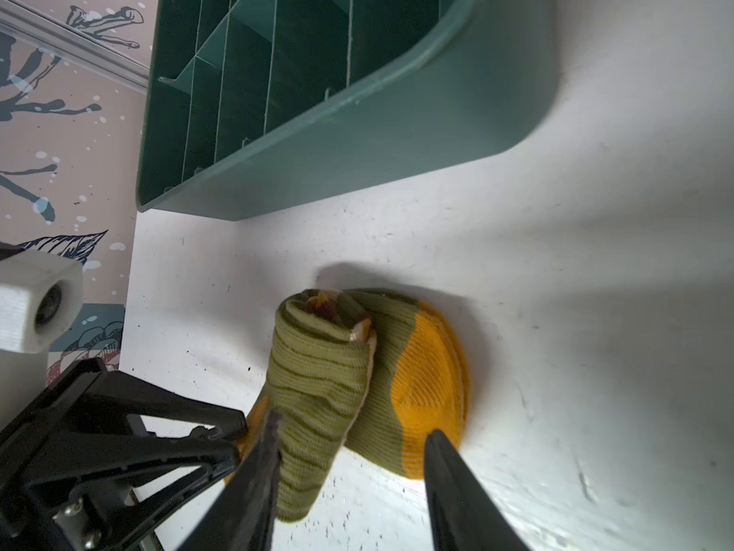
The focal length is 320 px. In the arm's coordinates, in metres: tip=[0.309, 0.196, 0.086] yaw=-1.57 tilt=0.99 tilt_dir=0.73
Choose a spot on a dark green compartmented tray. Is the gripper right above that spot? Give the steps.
Dark green compartmented tray: pixel (296, 134)
Going straight down, the gripper lands at: (450, 410)
Gap right in the image ≈ -0.014 m
Gap up in the image ≈ 0.098 m
Image right, in the arm's axes = (cos(yaw), sin(yaw)) = (cos(-1.57), sin(-1.57)) = (0.001, -1.000)
Image up, in the arm's axes = (-sin(yaw), cos(yaw)) = (1.000, 0.001)
Move = gap right × image right + gap up × image up = -0.014 × (0.001, -1.000) + 0.098 × (1.000, 0.001) = (0.098, 0.014) m
Target = tip + move = (0.309, 0.196) + (0.098, 0.014) = (0.407, 0.210) m
Length of the move = √(0.098² + 0.014²) = 0.099 m
Lined up (within 0.02 m)? 0.099 ≥ 0.02, so no
